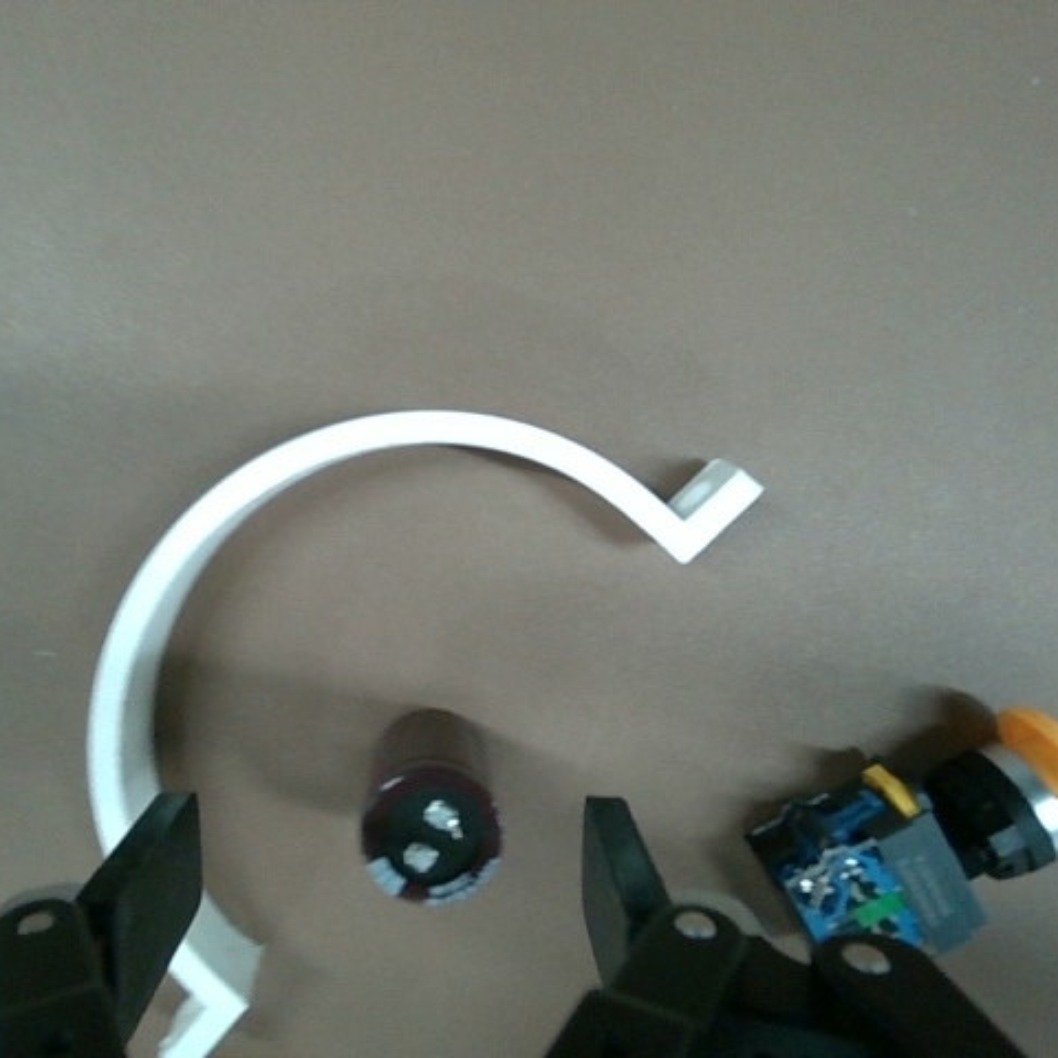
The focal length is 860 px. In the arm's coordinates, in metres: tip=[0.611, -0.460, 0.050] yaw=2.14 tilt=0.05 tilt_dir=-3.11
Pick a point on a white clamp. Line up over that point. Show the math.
White clamp: at (190, 547)
Where the gripper would land: (391, 848)
Error right in the image ≈ -0.044 m
Error up in the image ≈ 0.060 m
Image right, in the arm's axes = (cos(yaw), sin(yaw)) = (cos(2.14), sin(2.14)) = (-0.539, 0.842)
Image up, in the arm's axes = (-sin(yaw), cos(yaw)) = (-0.842, -0.539)
Move = error right × image right + error up × image up = -0.044 × (-0.539, 0.842) + 0.060 × (-0.842, -0.539) = (-0.027, -0.069) m
Target = tip + move = (0.611, -0.460) + (-0.027, -0.069) = (0.584, -0.529) m
Distance to move = √((-0.027)² + (-0.069)²) = 0.074 m
Lined up already (within 0.02 m)? 0.074 ≥ 0.02, so no
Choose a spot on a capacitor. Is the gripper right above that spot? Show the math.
Capacitor: at (433, 805)
Where the gripper would land: (391, 848)
Error right in the image ≈ 0.008 m
Error up in the image ≈ 0.008 m
Image right, in the arm's axes = (cos(yaw), sin(yaw)) = (cos(2.14), sin(2.14)) = (-0.539, 0.842)
Image up, in the arm's axes = (-sin(yaw), cos(yaw)) = (-0.842, -0.539)
Move = error right × image right + error up × image up = 0.008 × (-0.539, 0.842) + 0.008 × (-0.842, -0.539) = (-0.011, 0.002) m
Target = tip + move = (0.611, -0.460) + (-0.011, 0.002) = (0.600, -0.458) m
Distance to move = √((-0.011)² + 0.002²) = 0.011 m
Lined up (within 0.02 m)? 0.011 < 0.02, so yes
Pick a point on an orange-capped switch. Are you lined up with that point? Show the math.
Orange-capped switch: at (935, 827)
Where the gripper would land: (391, 848)
Error right in the image ≈ 0.122 m
Error up in the image ≈ -0.007 m, ignoring height (the point only appears above the landing spot because of the viewpoint)
Image right, in the arm's axes = (cos(yaw), sin(yaw)) = (cos(2.14), sin(2.14)) = (-0.539, 0.842)
Image up, in the arm's axes = (-sin(yaw), cos(yaw)) = (-0.842, -0.539)
Move = error right × image right + error up × image up = 0.122 × (-0.539, 0.842) + (-0.007) × (-0.842, -0.539) = (-0.060, 0.106) m
Target = tip + move = (0.611, -0.460) + (-0.060, 0.106) = (0.551, -0.354) m
Distance to move = √((-0.060)² + 0.106²) = 0.122 m
Lined up (within 0.02 m)? 0.122 ≥ 0.02, so no
